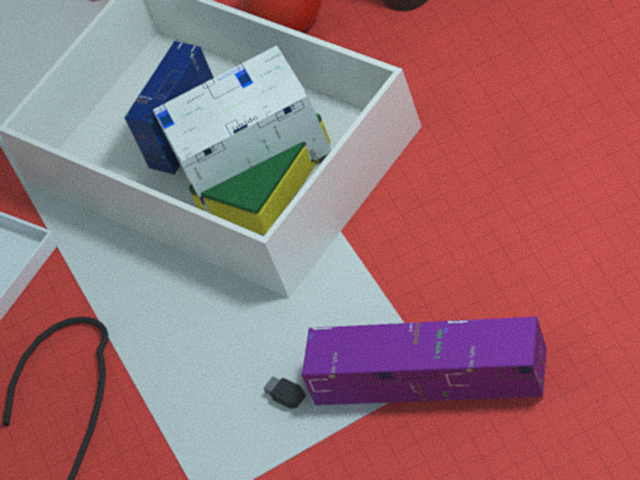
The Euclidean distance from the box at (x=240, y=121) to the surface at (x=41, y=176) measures 0.21 m.
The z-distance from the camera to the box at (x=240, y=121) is 1.91 m.
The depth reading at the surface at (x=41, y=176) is 2.01 m.
